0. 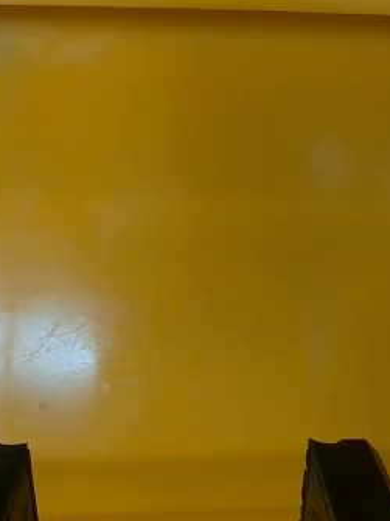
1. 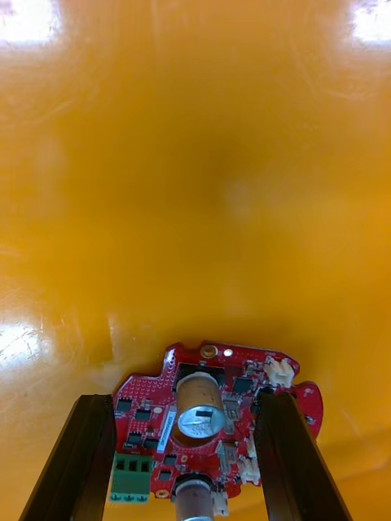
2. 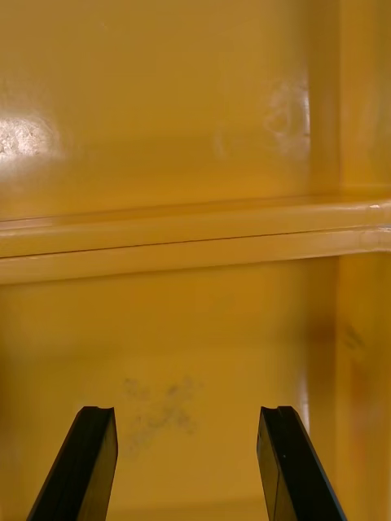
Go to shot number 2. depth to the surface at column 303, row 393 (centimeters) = 27.4
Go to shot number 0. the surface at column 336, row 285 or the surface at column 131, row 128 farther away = surface at column 336, row 285
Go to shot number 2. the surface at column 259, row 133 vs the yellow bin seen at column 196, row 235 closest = yellow bin seen at column 196, row 235
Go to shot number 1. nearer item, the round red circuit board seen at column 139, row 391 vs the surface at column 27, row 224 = surface at column 27, row 224
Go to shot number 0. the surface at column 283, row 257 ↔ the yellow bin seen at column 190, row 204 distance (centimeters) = 5.0
